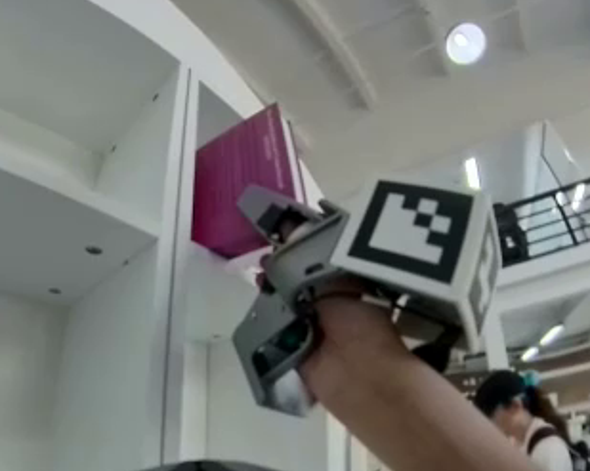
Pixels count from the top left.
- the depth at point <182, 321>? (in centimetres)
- 20.9 centimetres
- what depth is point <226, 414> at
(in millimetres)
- 426 millimetres
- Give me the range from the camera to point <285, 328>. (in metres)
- 0.178 metres
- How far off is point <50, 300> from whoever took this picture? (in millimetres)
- 283 millimetres
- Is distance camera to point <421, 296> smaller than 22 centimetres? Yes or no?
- yes
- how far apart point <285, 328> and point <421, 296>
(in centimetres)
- 8.1 centimetres
